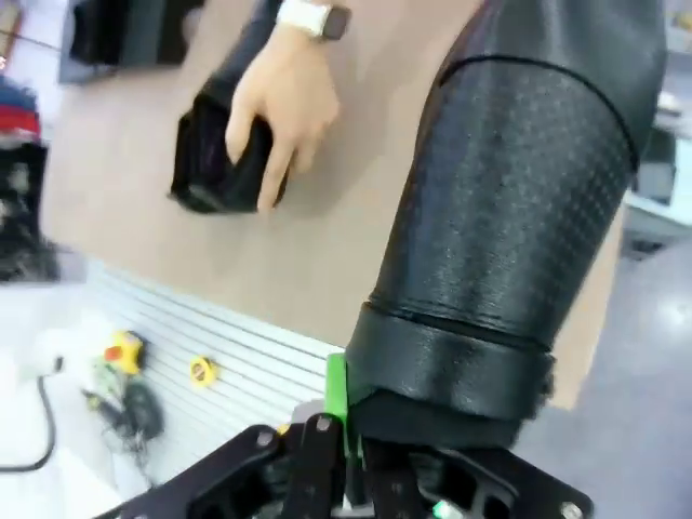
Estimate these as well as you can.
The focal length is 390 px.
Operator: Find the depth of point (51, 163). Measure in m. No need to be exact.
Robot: 0.80
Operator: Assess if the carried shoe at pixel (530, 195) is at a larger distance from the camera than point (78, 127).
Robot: Nope.
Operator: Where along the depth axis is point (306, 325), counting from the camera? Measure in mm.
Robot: 496
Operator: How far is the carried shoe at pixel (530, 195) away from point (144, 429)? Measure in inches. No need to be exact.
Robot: 39
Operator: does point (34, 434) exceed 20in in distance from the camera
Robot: Yep.
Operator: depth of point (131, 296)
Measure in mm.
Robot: 852
